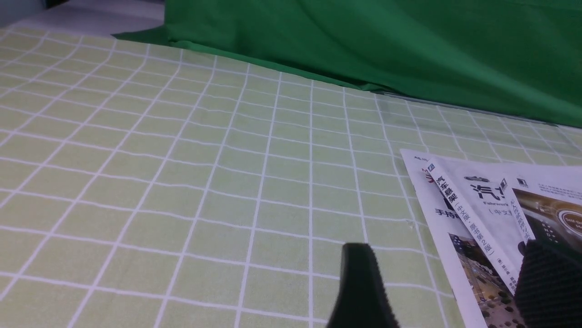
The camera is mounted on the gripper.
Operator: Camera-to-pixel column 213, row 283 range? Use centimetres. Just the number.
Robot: 30.2
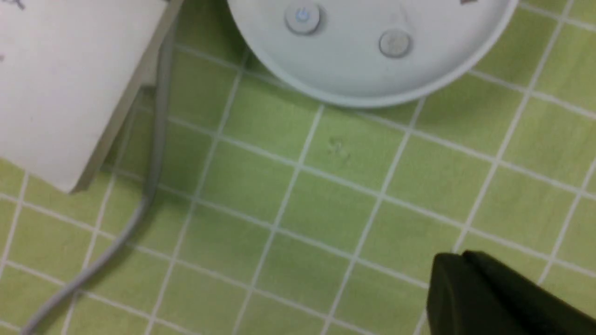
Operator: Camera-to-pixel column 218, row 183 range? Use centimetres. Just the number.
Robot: 24.0
